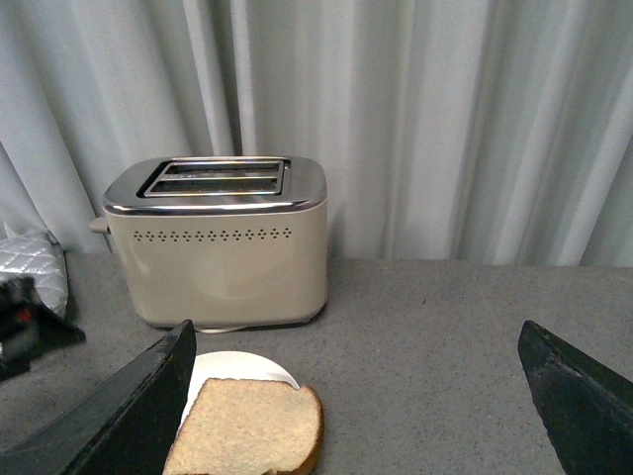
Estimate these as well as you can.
1. To move the toaster at pixel column 221, row 237 onto the spot where the bread at pixel column 247, row 426 is, which way and how far in camera left/right, up/down and forward/back? I need it in cm. No need to be exact.
4 centimetres to the right, 18 centimetres down, 5 centimetres back
2. On screen, must the plate at pixel column 235, row 365 move down or up to reach the toaster?
Up
3. Which sideways move, left or right, gets the gripper away from the plate at pixel column 235, row 365?
Right
